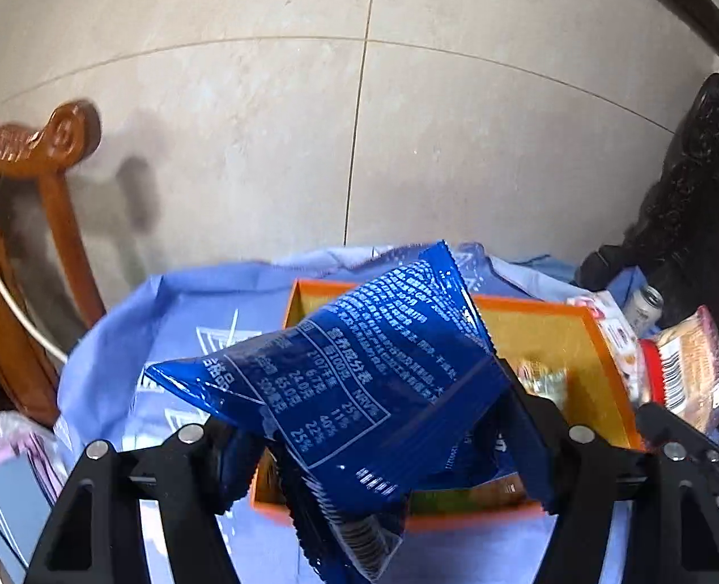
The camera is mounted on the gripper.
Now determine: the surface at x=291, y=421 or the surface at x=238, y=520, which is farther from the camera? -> surface at x=238, y=520
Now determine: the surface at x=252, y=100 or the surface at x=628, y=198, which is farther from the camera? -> surface at x=628, y=198
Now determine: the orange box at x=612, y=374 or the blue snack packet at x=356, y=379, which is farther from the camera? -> orange box
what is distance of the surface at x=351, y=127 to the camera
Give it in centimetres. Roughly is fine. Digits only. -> 37
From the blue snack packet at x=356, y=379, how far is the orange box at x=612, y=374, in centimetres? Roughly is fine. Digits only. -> 34
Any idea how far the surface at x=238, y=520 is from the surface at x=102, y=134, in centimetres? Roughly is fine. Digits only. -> 48
